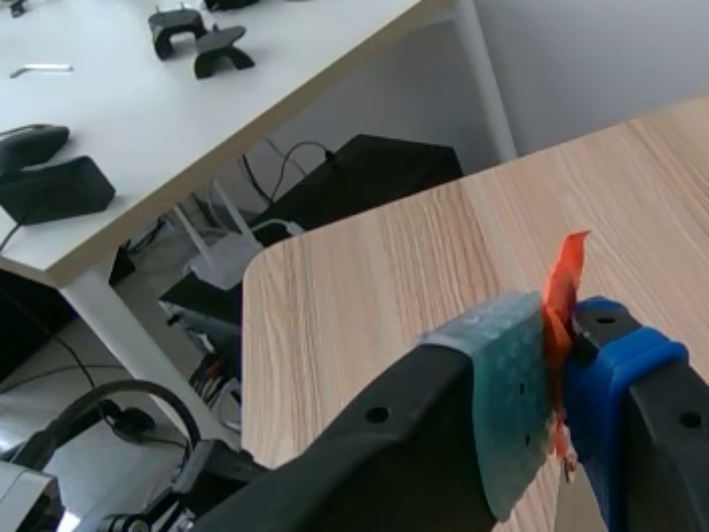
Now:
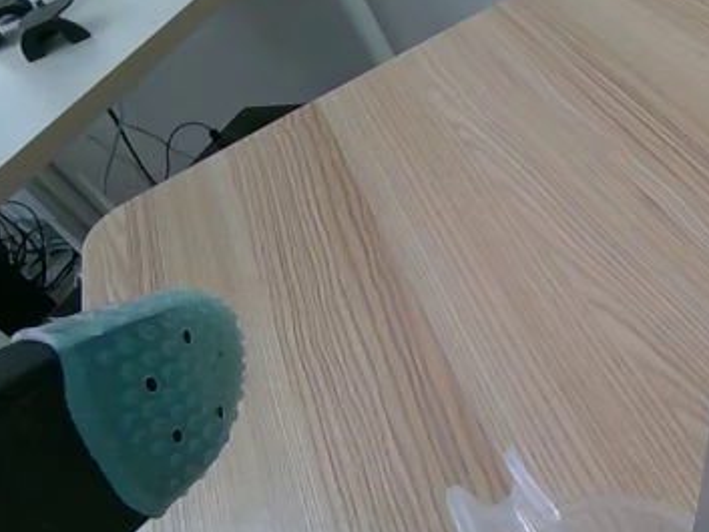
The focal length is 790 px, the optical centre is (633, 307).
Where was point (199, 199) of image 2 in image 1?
[352, 254]
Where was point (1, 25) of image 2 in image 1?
[174, 37]
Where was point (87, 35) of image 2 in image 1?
[251, 64]
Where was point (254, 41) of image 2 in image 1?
[382, 80]
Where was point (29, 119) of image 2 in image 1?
[197, 138]
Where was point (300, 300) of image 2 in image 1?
hidden
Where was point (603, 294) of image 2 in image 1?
hidden
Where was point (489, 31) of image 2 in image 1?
[621, 145]
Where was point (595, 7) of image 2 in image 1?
out of view
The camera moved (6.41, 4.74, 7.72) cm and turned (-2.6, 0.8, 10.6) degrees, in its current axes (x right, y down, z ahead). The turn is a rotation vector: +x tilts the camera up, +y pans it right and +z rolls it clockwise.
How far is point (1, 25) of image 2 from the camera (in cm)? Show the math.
Match in image 1: (174, 37)
Lens distortion: too large to triangulate
Estimated depth ≈ 86.8 cm
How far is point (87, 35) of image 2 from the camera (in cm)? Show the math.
Match in image 1: (251, 64)
Lens distortion: too large to triangulate
Estimated depth ≈ 79.3 cm
